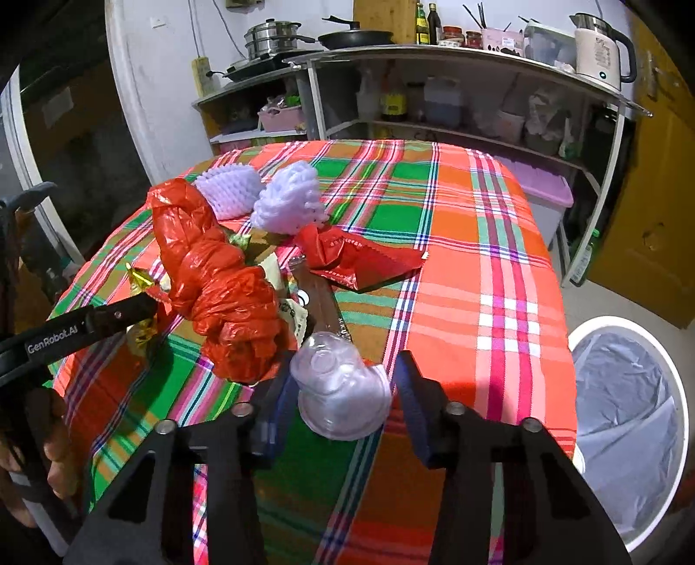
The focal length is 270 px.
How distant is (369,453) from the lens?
0.105 m

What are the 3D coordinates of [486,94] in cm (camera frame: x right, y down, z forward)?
(59.0, -82.9, 77.6)

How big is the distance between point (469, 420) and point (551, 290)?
146 mm

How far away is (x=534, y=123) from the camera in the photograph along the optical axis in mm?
646

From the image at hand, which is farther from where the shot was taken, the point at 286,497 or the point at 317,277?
the point at 317,277

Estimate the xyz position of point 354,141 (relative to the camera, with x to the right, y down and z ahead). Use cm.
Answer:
(1.3, -23.5, 37.3)

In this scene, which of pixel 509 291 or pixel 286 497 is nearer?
pixel 286 497

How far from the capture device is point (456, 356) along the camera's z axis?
0.132 meters

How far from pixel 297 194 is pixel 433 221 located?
117 mm

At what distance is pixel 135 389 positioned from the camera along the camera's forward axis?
0.135 meters

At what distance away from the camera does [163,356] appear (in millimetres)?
152

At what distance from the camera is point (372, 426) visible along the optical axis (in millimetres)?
111

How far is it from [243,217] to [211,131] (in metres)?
1.313

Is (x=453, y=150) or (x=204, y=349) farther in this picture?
(x=453, y=150)

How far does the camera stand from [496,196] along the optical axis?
0.789 ft

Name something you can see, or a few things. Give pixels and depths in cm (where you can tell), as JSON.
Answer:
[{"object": "flattened red packet", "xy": [365, 261], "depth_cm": 16.6}, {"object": "crushed clear plastic cup", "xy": [341, 391]}, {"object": "crumpled red plastic bag", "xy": [222, 287], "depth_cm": 11.6}, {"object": "white bin", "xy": [630, 417]}]

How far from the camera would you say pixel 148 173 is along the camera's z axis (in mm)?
1028

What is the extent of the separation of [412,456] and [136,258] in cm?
33.6
